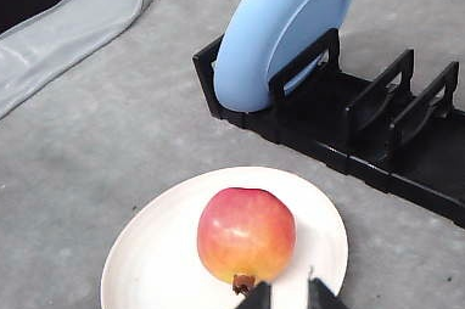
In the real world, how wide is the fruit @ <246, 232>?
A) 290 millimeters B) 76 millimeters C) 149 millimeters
B

